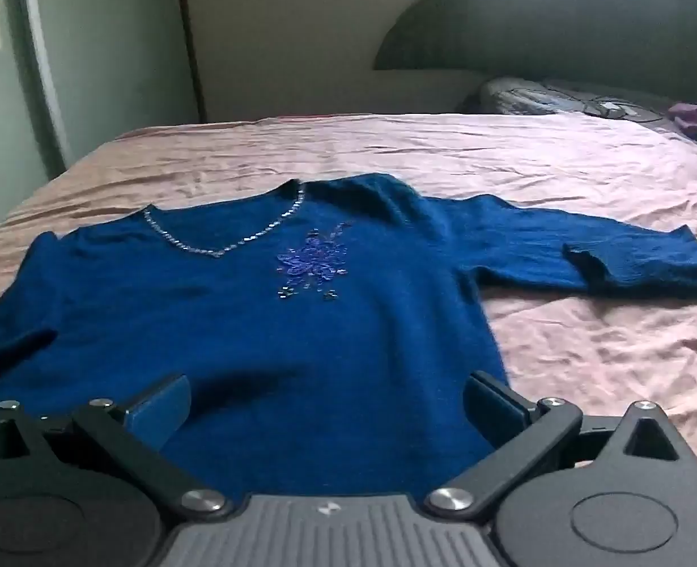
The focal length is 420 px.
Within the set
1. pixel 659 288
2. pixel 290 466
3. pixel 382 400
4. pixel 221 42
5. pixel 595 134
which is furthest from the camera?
pixel 221 42

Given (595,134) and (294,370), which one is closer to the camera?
(294,370)

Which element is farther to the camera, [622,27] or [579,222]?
[622,27]

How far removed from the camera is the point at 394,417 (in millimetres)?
224

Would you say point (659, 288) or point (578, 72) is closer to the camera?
point (659, 288)

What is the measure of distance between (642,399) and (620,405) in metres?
0.018

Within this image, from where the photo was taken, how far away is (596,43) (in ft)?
3.908

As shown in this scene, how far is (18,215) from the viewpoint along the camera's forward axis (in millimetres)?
517

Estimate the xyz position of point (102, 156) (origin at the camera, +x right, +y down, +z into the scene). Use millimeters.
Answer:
(-489, -254, 716)

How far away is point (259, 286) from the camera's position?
0.334 meters

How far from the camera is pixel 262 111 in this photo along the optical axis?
63.92 inches

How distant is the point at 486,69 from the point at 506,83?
251 mm

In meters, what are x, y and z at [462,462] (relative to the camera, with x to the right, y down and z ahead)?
(0.058, 0.090, 0.195)

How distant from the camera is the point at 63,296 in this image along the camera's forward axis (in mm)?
331

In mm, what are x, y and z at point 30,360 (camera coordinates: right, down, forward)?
(-252, 63, 264)

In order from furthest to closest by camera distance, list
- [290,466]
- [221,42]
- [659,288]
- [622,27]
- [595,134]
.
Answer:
[221,42] → [622,27] → [595,134] → [659,288] → [290,466]

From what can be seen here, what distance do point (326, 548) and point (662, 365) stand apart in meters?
0.282

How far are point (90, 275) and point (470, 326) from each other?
0.350 meters

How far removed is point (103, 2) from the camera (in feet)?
3.103

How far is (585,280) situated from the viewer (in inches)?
11.91

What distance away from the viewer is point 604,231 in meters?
0.362

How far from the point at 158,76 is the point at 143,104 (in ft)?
0.485

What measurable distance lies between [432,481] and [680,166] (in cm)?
64.4
